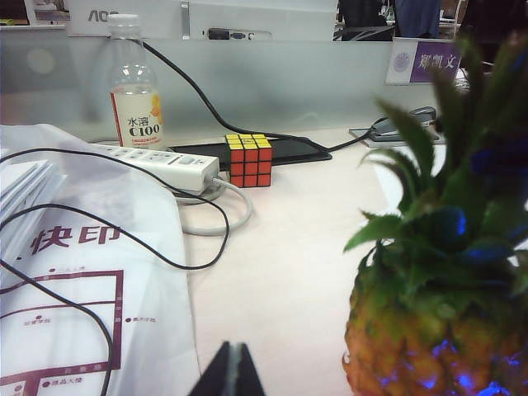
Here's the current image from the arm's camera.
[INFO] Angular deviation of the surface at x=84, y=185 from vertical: 74 degrees
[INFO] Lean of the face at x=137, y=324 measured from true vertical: 72 degrees
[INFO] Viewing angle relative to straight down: 61 degrees
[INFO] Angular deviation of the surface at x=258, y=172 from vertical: 1 degree
